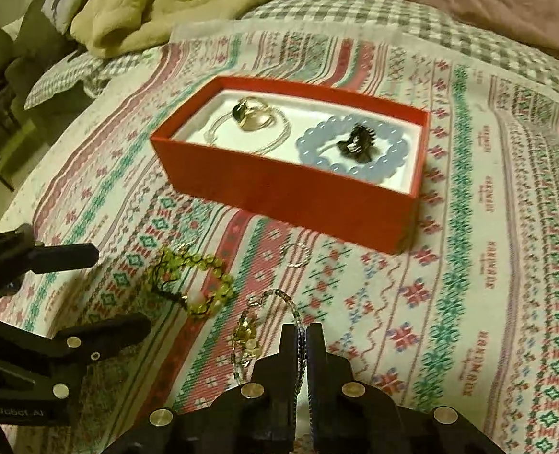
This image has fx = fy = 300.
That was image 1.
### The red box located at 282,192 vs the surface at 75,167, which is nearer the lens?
The red box located at 282,192.

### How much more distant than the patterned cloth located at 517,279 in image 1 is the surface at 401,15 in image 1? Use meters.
About 0.191 meters.

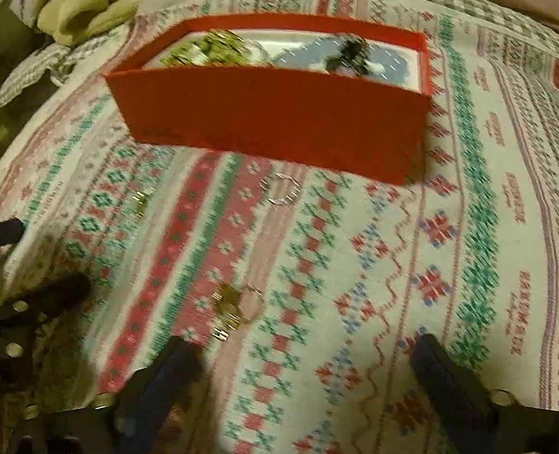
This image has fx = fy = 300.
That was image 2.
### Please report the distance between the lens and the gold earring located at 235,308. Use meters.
About 0.119 meters.

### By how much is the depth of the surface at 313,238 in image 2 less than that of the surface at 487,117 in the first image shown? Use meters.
0.110 meters.

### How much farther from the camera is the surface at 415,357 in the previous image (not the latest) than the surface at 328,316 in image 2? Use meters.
0.029 meters.

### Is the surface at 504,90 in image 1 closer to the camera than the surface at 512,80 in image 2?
No.

